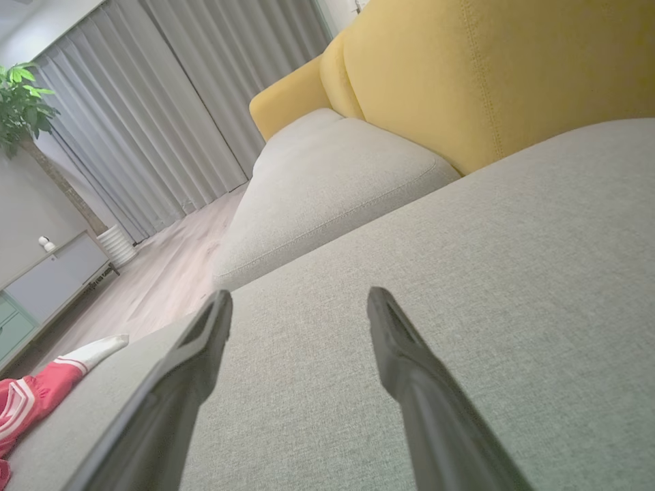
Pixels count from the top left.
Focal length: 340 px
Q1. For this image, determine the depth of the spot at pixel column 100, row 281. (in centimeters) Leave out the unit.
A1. 310.2

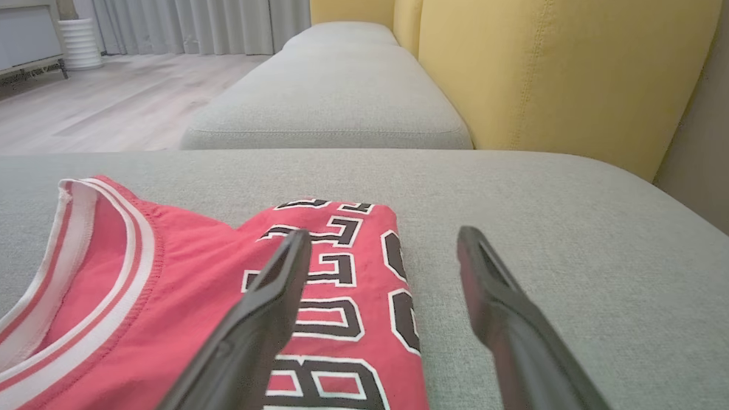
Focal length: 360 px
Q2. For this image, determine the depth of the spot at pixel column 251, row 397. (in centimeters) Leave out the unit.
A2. 7.0

